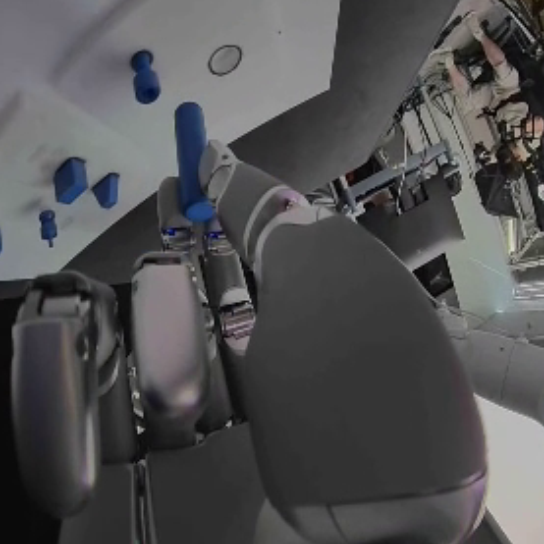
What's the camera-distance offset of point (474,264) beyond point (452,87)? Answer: about 2.0 feet
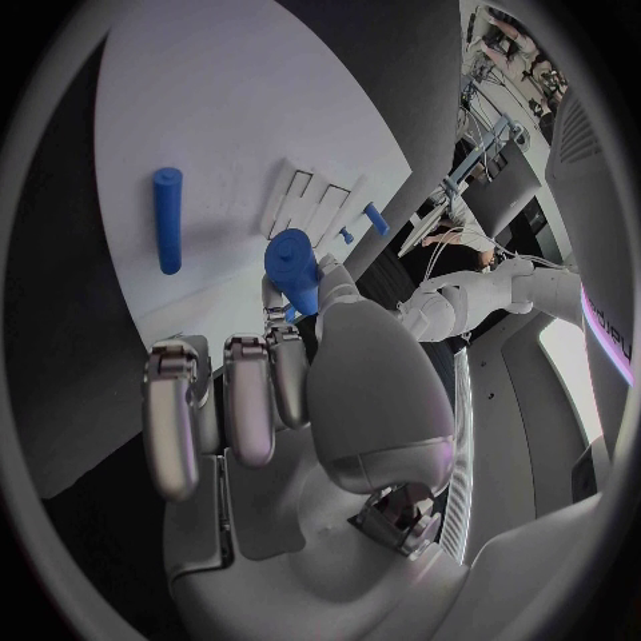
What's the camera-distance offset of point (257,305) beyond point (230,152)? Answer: about 0.6 feet
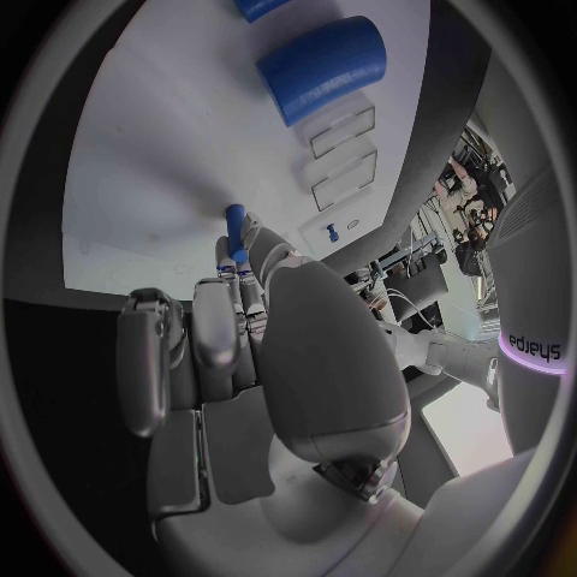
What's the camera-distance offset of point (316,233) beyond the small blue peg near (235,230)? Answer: about 0.4 feet
